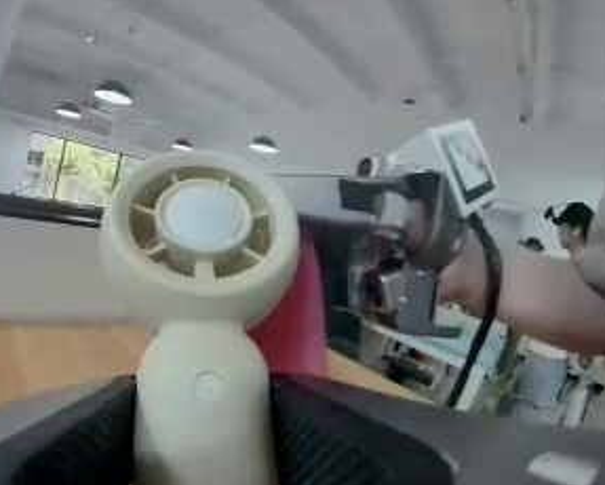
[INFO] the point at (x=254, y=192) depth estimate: 0.114 m
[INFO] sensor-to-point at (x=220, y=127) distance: 6.299 m
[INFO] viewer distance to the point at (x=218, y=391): 0.084 m
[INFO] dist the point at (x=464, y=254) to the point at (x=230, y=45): 5.313 m
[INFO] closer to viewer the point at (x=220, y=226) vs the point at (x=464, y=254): the point at (x=220, y=226)
